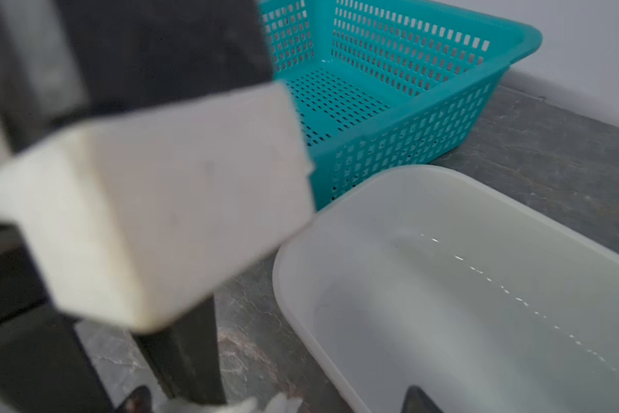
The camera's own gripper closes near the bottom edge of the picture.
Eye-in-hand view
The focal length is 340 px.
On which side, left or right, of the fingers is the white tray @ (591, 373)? right
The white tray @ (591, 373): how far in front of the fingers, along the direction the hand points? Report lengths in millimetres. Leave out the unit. 78
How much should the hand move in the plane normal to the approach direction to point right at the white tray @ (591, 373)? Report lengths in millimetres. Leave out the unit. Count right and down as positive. 184, 79
